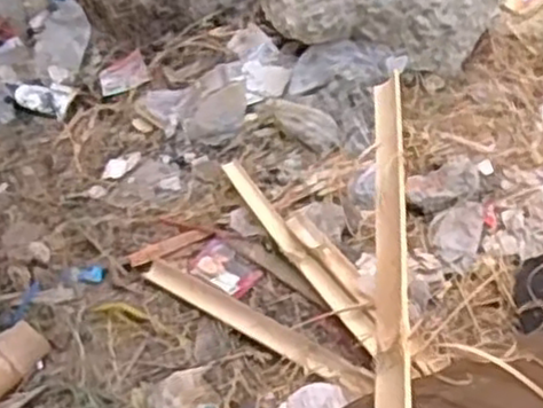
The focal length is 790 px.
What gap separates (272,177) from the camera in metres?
1.09

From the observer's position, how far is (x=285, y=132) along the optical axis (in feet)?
3.70

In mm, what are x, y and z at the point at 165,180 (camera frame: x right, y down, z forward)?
(-141, -32, 1118)

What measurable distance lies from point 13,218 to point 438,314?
0.58m

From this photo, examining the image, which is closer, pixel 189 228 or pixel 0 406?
pixel 0 406

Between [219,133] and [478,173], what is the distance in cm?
37.2

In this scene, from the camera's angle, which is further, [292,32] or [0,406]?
[292,32]

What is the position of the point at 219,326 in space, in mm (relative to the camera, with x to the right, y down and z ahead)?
(-59, 144, 948)

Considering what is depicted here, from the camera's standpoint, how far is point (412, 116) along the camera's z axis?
1.09 metres

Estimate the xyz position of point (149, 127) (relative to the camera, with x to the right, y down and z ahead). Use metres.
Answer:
(-0.170, -0.108, 1.172)

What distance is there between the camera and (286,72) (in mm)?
1168

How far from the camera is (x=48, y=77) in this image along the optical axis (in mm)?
1280

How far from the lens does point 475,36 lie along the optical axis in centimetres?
114.8

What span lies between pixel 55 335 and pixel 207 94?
407 mm

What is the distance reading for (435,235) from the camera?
971 mm

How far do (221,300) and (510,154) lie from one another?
0.43 meters

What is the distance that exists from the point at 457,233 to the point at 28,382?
52.9cm

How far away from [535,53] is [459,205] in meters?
0.30

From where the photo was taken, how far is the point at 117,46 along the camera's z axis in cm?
127.2

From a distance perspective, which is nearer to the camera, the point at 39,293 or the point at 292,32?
the point at 39,293

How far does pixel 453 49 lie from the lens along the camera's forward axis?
1127mm
